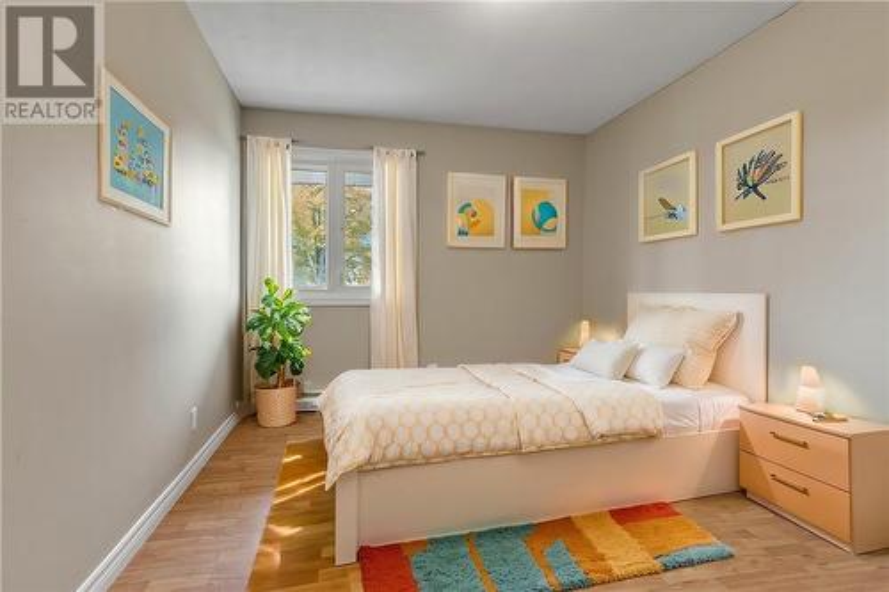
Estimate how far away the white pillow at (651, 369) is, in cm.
267.6
